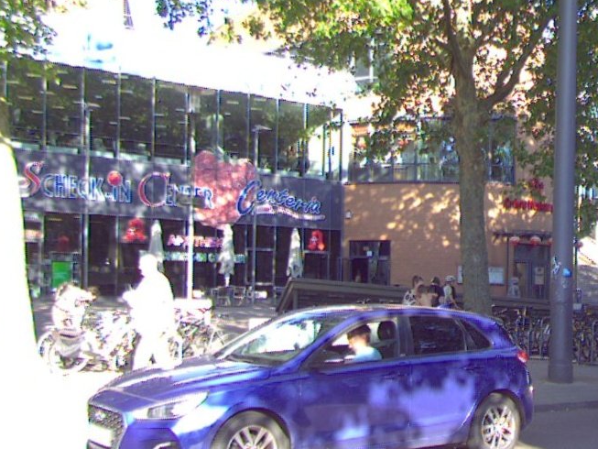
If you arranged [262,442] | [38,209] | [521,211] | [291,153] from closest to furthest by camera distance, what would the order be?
[262,442] → [38,209] → [521,211] → [291,153]

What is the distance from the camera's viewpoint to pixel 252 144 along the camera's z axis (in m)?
44.2

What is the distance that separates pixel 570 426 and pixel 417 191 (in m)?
35.1

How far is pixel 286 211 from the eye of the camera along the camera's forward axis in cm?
4588

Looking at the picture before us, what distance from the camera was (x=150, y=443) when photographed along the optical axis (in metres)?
7.19

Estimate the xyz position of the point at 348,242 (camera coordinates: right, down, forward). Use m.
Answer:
(2.58, 0.87, 47.00)

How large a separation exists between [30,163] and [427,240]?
17.8 m

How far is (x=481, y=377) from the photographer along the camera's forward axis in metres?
8.50

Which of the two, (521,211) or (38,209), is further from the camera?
(521,211)

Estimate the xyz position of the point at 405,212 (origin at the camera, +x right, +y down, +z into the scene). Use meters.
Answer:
(5.31, -0.62, 45.27)

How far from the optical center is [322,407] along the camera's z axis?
25.1 feet

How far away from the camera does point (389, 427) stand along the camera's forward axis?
7.96 meters

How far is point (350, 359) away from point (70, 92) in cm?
4266

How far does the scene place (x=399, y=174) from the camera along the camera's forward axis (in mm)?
46061

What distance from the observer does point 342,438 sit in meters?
7.73

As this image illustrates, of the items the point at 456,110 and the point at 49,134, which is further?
the point at 49,134

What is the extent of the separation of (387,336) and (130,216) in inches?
1375

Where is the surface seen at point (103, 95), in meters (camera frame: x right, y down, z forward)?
(-9.46, -6.08, 48.75)

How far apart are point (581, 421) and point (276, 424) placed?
4.95 m

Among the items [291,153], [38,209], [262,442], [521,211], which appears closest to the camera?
[262,442]

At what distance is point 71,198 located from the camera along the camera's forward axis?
4140 centimetres

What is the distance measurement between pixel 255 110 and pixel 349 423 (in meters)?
43.7

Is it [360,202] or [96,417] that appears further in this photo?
[360,202]
